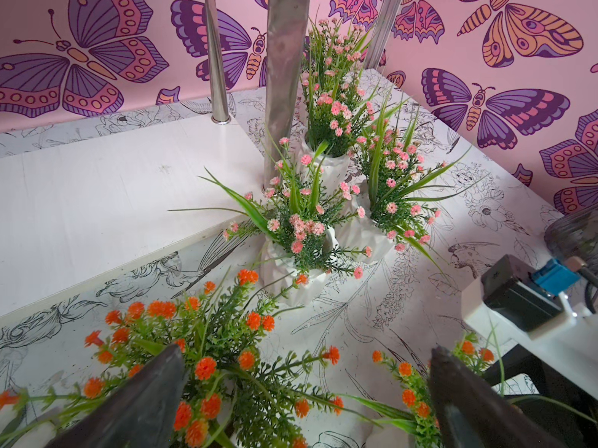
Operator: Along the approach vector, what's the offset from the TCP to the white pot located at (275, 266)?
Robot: 158 millimetres forward.
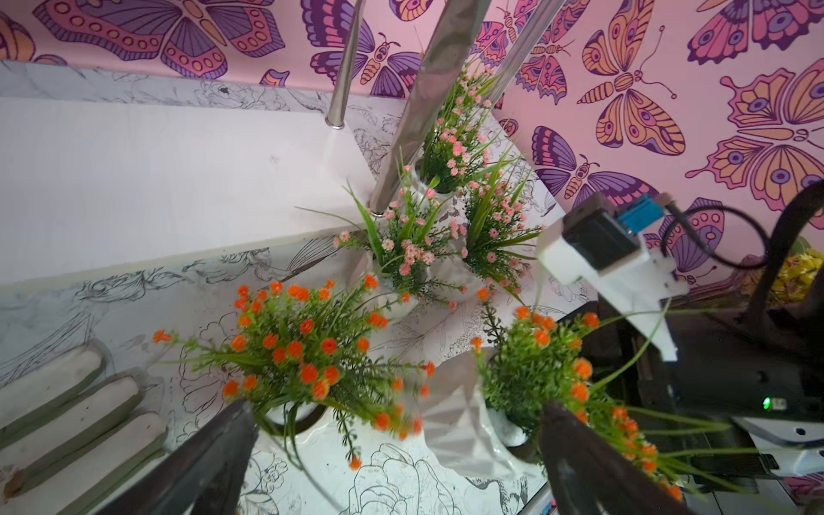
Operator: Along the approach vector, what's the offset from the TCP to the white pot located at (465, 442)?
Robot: 68 millimetres forward.
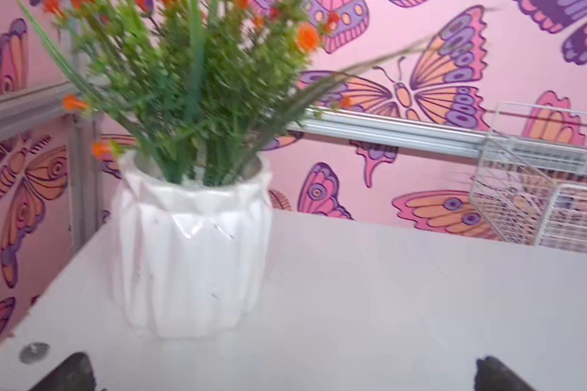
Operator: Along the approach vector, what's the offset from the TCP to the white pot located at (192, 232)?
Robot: 84 millimetres forward.
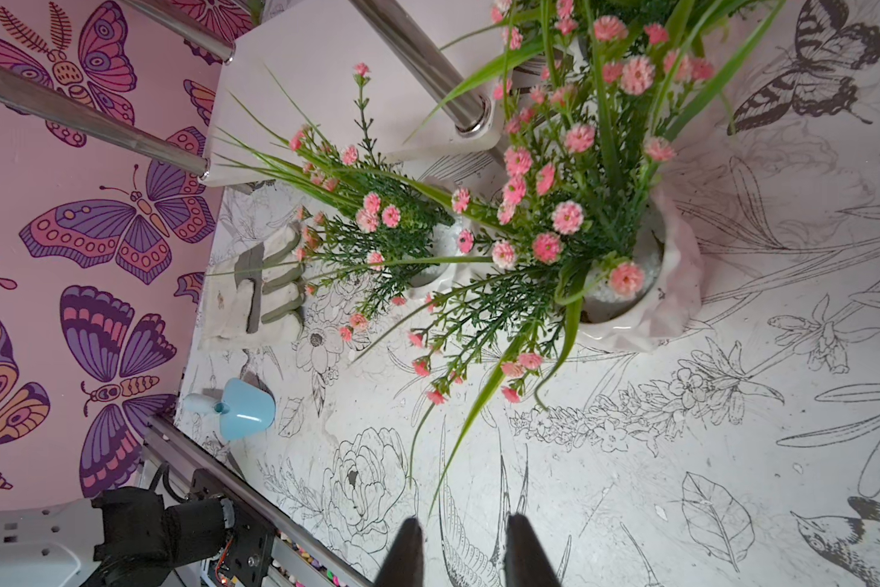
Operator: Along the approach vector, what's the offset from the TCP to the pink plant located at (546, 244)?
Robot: 86 millimetres forward.
